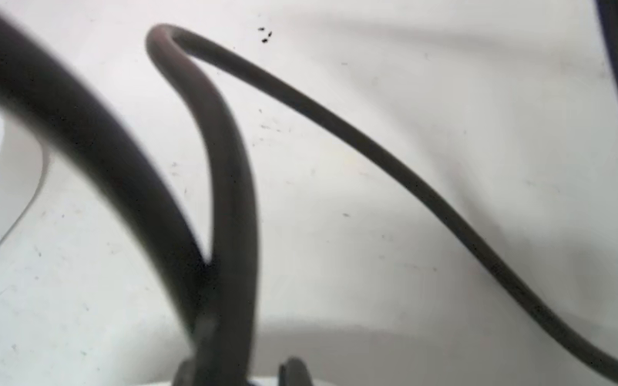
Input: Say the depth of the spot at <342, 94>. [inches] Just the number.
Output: 7.8
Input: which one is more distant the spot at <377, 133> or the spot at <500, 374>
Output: spot at <377, 133>
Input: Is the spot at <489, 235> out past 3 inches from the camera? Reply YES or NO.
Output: YES.
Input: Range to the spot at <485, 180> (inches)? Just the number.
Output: 7.0
